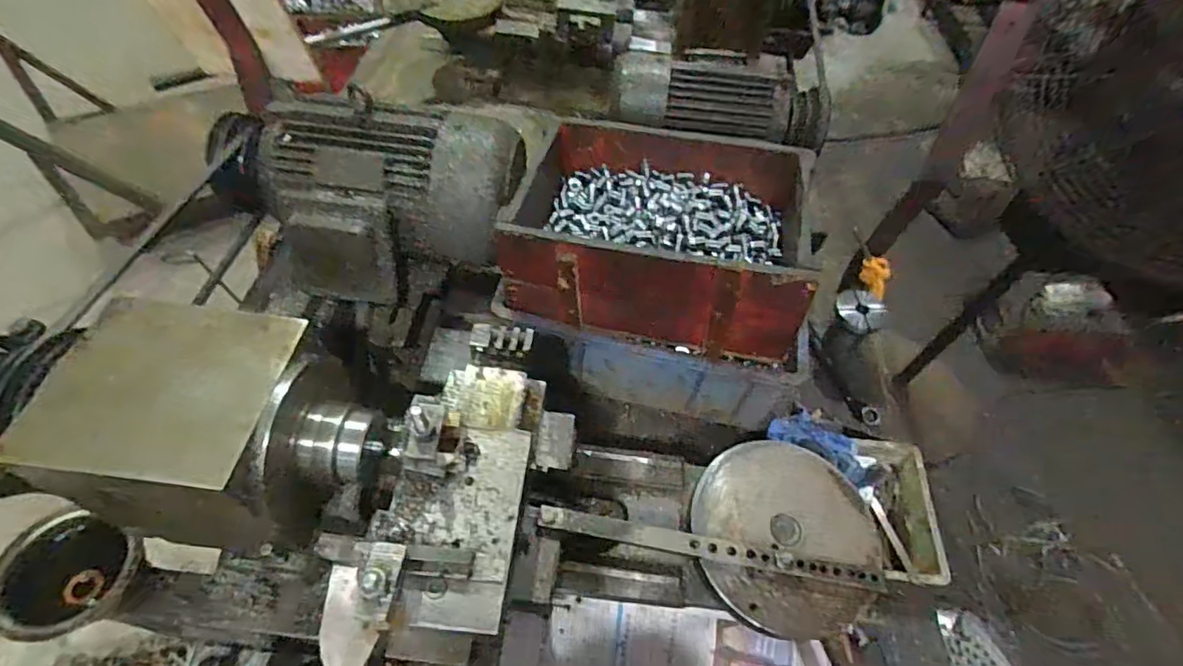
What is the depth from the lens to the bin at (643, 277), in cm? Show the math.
Edge pixels: (496, 242), (808, 242)
Physical size across the view ≈ 39.9 cm
Apparent size = 808 - 496 = 312 px
Focal length ≈ 560 px
Depth = focal length × physical size / apparent size = 560 × 39.9 / 312 = 71.6 cm
